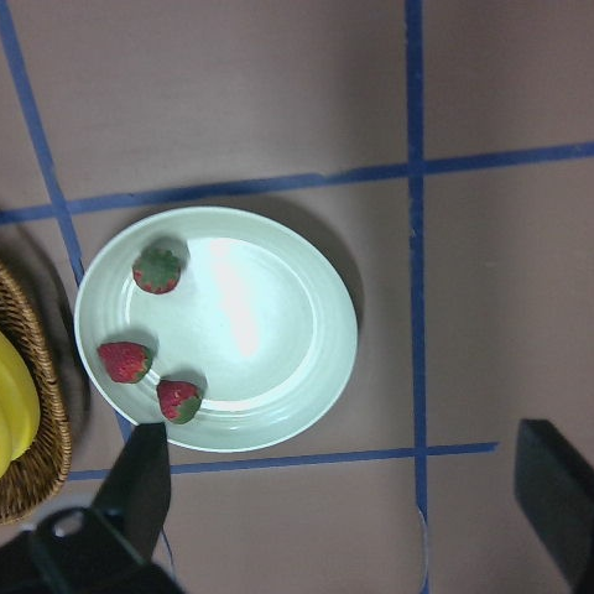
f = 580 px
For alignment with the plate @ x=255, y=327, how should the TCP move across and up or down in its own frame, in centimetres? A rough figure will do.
The gripper should go 5 centimetres left and 4 centimetres down.
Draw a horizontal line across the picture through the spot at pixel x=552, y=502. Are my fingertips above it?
Yep.
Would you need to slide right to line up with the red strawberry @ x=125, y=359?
nope
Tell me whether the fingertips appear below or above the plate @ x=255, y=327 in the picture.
In the picture, the fingertips are below the plate @ x=255, y=327.
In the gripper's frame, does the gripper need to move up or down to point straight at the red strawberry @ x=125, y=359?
It's down in the gripper's frame.
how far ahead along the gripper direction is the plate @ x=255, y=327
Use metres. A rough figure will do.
0.26 metres more.
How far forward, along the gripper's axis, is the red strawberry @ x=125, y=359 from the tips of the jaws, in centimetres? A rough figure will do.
That'd be 24 centimetres.
